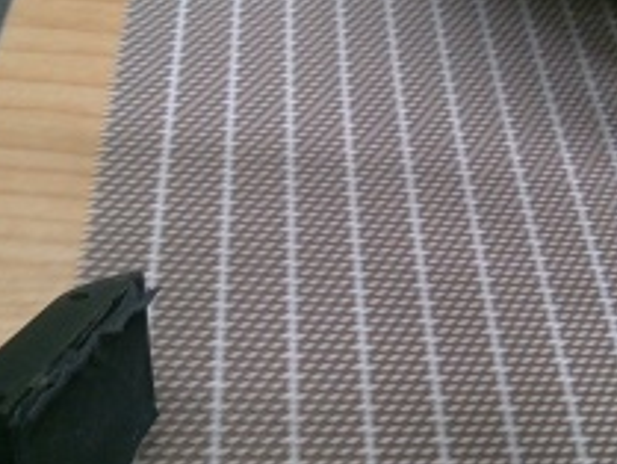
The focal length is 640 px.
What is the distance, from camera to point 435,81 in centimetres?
15.6

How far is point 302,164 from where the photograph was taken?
0.139 metres

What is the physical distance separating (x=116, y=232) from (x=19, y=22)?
0.206 feet

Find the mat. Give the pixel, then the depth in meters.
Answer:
[388, 214], 0.133 meters

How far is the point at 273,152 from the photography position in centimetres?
14.0

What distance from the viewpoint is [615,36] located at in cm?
17.3

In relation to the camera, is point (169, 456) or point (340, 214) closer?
point (169, 456)

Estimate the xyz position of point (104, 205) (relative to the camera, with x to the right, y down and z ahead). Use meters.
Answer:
(-0.040, -0.005, 0.128)

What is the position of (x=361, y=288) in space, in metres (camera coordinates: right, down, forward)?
(0.011, 0.011, 0.124)

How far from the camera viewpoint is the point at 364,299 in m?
0.122

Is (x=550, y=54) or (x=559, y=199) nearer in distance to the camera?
(x=559, y=199)

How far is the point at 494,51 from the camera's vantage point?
16.4 cm

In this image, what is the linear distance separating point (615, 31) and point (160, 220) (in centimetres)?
13.4

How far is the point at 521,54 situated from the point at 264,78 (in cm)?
6.7

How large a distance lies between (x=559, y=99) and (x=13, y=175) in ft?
0.413

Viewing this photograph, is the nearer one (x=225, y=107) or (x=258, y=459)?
(x=258, y=459)

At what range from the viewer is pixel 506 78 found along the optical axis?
0.160 metres

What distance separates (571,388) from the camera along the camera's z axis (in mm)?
116
